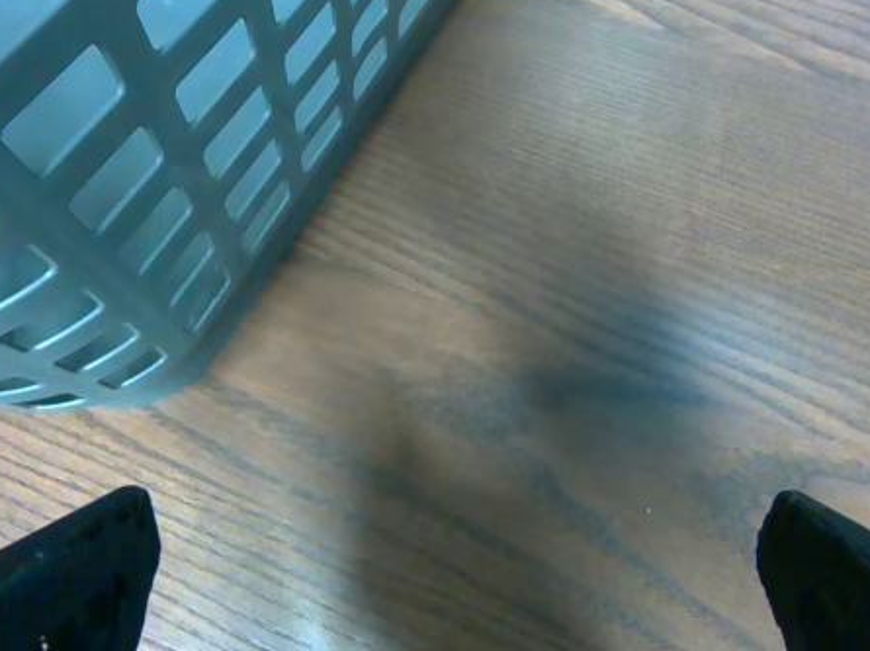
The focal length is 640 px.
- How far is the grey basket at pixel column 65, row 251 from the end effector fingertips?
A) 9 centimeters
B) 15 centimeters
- A
